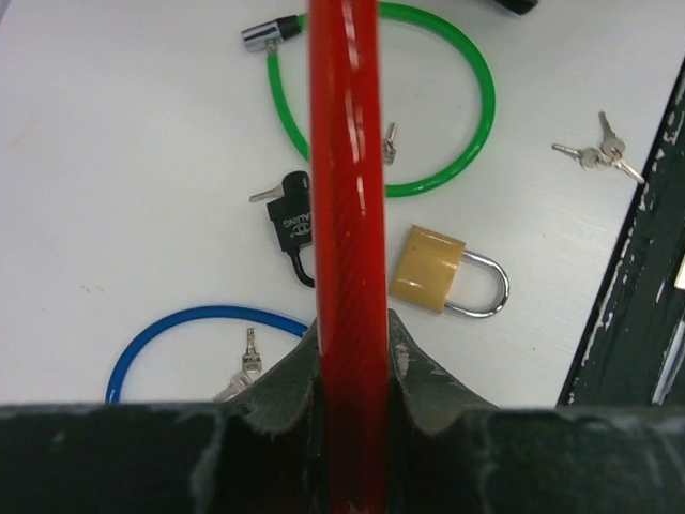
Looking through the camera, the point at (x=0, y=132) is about 20.9 in away.
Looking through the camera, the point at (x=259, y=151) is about 18.3 in away.
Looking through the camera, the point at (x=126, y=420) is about 1.4 in away.
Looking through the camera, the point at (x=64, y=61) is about 20.7 in away.
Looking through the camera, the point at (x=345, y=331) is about 3.4 in away.
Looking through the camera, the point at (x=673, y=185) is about 15.1 in away.
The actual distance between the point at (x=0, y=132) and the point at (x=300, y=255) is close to 14.9 in.
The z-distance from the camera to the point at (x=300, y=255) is 17.3 in.
